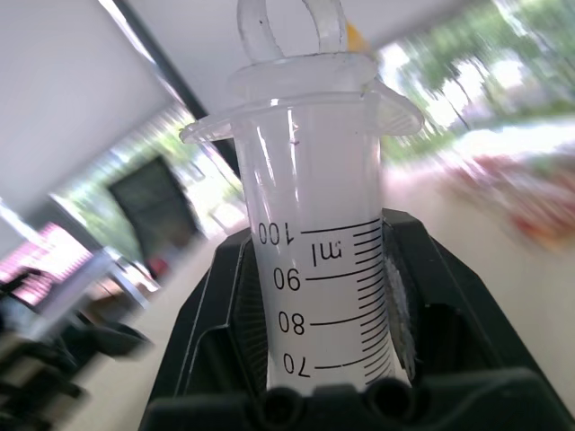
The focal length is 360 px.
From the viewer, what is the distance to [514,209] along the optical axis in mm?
347

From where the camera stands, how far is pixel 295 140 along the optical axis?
74 mm

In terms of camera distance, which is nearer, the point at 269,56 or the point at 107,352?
the point at 269,56

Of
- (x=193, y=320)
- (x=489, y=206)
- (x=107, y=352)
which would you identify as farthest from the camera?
(x=489, y=206)

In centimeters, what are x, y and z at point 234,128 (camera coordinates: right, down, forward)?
(-1.1, -2.0, 8.1)

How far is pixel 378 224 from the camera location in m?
0.08

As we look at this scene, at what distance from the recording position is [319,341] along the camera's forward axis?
81 mm

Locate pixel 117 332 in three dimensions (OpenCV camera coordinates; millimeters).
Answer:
(-105, 74, 223)

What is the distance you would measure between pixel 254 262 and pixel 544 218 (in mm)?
340

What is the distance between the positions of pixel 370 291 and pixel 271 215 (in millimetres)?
29

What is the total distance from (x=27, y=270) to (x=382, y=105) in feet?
0.96

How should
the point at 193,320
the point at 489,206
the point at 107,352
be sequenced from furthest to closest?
the point at 489,206 > the point at 107,352 > the point at 193,320

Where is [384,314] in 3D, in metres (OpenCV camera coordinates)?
(0.025, 0.024, 0.086)

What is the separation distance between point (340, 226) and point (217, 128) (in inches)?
1.48

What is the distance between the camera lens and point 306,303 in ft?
0.26

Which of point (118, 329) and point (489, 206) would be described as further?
point (489, 206)

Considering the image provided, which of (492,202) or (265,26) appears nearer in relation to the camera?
(265,26)

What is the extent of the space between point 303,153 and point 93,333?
0.717 ft

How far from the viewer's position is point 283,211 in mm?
77

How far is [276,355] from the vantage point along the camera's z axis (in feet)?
0.28

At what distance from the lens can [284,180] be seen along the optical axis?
0.08m

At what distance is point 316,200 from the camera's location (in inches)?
2.96

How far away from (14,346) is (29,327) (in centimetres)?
1.9
